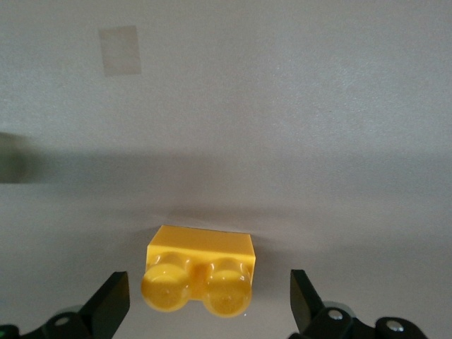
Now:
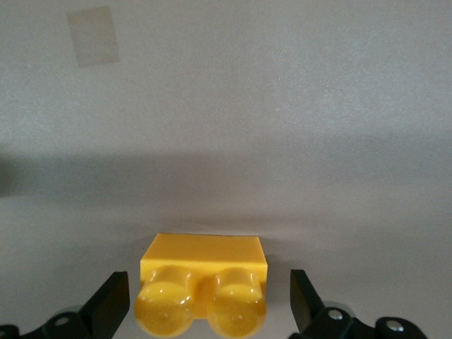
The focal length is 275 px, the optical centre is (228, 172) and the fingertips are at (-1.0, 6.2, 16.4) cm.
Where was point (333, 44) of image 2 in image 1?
[326, 72]
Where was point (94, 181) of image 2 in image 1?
[110, 175]
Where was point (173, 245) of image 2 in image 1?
[175, 235]
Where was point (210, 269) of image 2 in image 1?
[206, 257]
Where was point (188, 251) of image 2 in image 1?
[188, 241]
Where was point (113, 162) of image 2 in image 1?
[128, 159]
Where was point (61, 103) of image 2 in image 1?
[86, 105]
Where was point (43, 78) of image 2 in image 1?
[73, 83]
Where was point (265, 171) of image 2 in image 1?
[260, 177]
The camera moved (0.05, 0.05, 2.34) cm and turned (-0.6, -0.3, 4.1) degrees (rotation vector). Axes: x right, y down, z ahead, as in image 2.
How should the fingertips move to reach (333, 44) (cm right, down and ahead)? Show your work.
In image 1: (326, 72)
Lens distortion: small
With the camera's turn undone = (326, 72) rotated by (0.6, 0.3, -4.1) degrees = (320, 62)
Disparity in y = 62 - 44 = 18 px
Pixels from centre = 62 - 172 = -110 px
Depth = (focal length * move down - pixels from centre * move ahead) / disparity = (275 * 0.05 - (-110) * 2.34) / 18 = (13.75 - (-257.4)) / 18 = 271.15 / 18 = 15.1 cm
Right of the camera: about 5.9 cm
Down from the camera: about -7.1 cm
Offset = (right, down, depth) - fingertips = (5.9, -7.1, 15.1) - (-1.0, 6.2, 16.4) = (6.9, -13.3, -1.3) cm
Between the fingers? no
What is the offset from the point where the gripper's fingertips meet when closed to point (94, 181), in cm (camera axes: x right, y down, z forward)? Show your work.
In image 1: (110, 175)
Lens distortion: small
With the camera's turn undone = (110, 175) rotated by (0.6, 0.3, -4.1) degrees = (112, 180)
Disparity in x = 112 - 94 = 18 px
Pixels from centre = 112 - 228 = -116 px
Depth = (focal length * move right - pixels from centre * move ahead) / disparity = (275 * 0.05 - (-116) * 2.34) / 18 = (13.75 - (-271.44)) / 18 = 285.19 / 18 = 15.8 cm
Right of the camera = (x - centre x) * depth / focal length = (94 - 228) * 15.8 / 275 = -7.7 cm
Down from the camera = (y - centre y) * depth / focal length = (181 - 172) * 15.8 / 275 = 0.5 cm
Offset = (right, down, depth) - fingertips = (-7.7, 0.5, 15.8) - (-1.0, 6.2, 16.4) = (-6.7, -5.7, -0.6) cm
Between the fingers? no
